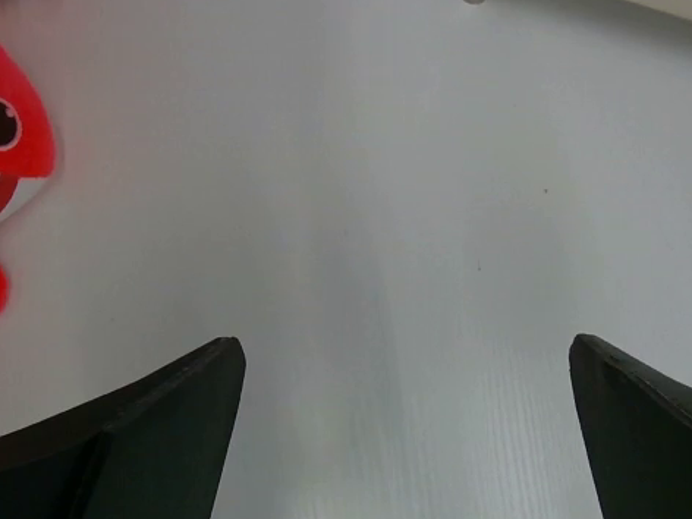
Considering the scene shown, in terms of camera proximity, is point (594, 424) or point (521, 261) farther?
point (521, 261)

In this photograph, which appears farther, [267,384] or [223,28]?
[223,28]

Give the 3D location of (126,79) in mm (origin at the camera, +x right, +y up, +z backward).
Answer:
(-128, 106, -353)

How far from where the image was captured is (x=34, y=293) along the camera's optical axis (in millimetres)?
314

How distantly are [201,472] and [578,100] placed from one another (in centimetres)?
37.2

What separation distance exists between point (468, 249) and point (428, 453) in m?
0.125

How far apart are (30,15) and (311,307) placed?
0.779ft

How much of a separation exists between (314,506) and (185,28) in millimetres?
293

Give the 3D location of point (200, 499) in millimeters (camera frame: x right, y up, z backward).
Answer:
(-31, -51, -122)

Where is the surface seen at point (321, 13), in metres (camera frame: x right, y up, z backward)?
(-0.015, 0.162, -0.385)

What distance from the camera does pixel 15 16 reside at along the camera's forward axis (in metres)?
0.353

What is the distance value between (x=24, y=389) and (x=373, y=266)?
0.193 metres

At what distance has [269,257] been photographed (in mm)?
336

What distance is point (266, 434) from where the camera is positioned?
1.015 feet

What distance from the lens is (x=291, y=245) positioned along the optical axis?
339 millimetres

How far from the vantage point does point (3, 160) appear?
0.276 metres

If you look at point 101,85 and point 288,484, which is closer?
point 288,484

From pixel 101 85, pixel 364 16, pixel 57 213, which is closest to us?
pixel 57 213

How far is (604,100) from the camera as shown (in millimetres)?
400

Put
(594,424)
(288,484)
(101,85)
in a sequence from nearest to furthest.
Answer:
(594,424) → (288,484) → (101,85)

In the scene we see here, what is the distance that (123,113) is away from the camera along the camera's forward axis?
1.138ft

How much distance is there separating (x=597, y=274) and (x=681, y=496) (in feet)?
0.995

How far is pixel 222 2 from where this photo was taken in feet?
1.233
